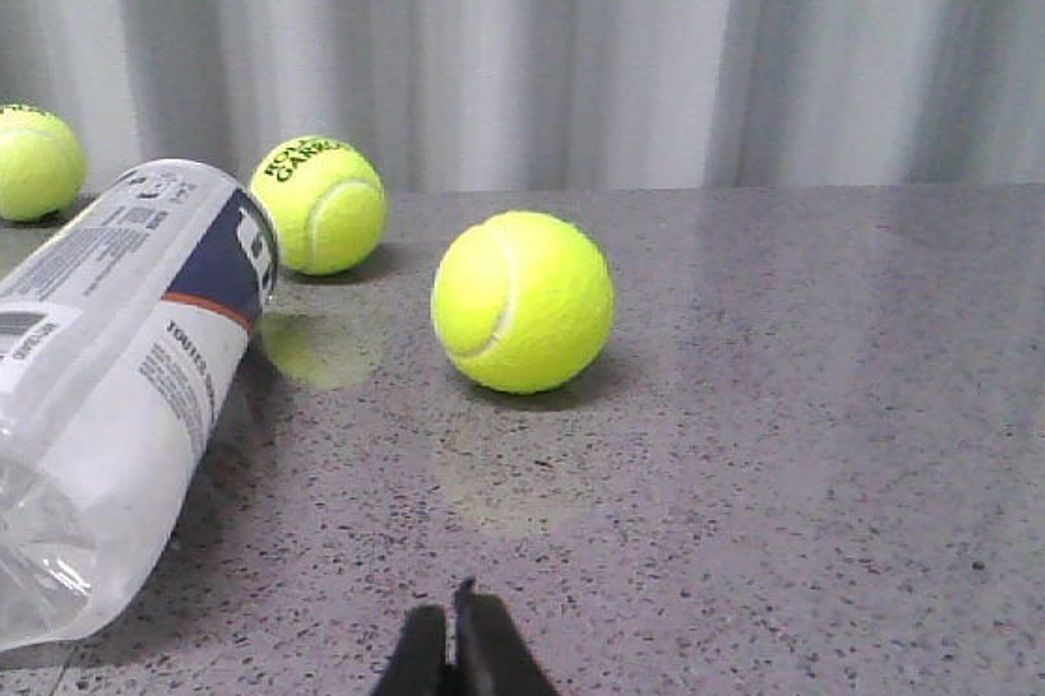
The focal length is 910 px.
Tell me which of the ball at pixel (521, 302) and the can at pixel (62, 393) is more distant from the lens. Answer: It's the ball.
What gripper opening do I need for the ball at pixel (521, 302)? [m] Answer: Roughly 0.065 m.
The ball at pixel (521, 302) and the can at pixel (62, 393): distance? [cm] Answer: roughly 15.0 cm
